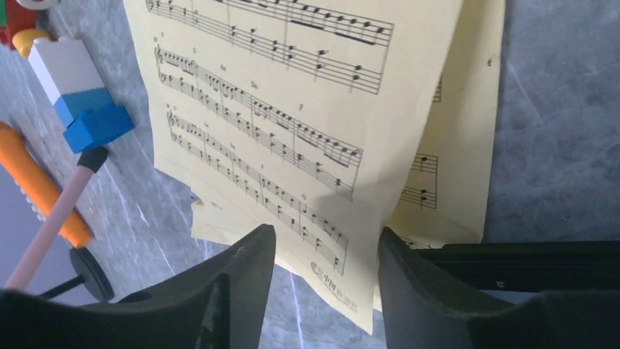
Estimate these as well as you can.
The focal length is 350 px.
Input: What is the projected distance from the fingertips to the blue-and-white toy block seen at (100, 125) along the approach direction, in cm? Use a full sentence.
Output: Counting only the direction the gripper points, the blue-and-white toy block seen at (100, 125) is ahead of the jaw tips by 12.2 cm.
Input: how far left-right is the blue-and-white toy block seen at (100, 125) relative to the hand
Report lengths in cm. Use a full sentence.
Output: In the left-right direction, the blue-and-white toy block seen at (100, 125) is displaced from the claw by 17.4 cm left.
